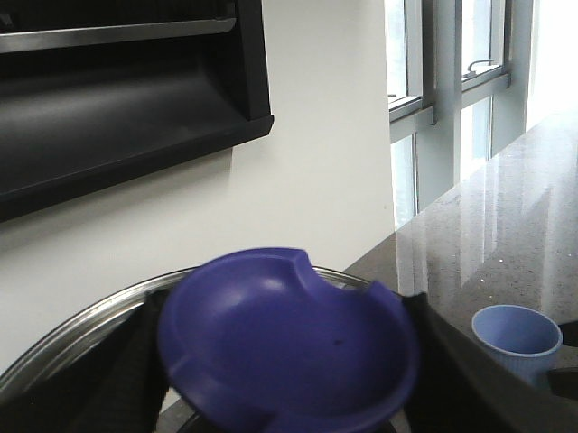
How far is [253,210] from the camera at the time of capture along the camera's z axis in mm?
621

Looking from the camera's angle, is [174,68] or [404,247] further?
[404,247]

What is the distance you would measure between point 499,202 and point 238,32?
2.541ft

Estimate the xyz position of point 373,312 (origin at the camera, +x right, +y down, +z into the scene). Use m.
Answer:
(0.019, 0.026, 0.102)

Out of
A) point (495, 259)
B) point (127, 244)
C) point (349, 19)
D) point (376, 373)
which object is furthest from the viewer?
point (495, 259)

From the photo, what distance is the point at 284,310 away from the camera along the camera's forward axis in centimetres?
10.7

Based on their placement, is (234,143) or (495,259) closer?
(234,143)

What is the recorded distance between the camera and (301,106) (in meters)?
0.659

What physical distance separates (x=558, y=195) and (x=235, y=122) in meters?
0.834

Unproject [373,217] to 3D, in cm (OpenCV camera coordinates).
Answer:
(16.4, 3.8, 86.7)

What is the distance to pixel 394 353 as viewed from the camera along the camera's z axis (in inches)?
3.71

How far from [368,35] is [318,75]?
14.1 cm

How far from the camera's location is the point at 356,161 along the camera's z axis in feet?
2.597

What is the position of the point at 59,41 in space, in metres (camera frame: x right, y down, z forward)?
(-0.180, -0.123, 0.352)

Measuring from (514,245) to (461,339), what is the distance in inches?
32.66

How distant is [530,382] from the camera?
0.441m

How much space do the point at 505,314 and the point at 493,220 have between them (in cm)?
46.7

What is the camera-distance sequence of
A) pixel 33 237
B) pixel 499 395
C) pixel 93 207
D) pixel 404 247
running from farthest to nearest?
pixel 404 247 > pixel 93 207 > pixel 33 237 > pixel 499 395

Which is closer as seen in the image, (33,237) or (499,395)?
(499,395)

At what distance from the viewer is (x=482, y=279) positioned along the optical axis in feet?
2.412

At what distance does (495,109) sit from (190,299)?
8.601 feet

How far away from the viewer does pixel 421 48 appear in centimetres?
162.8

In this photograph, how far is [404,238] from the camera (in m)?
0.896
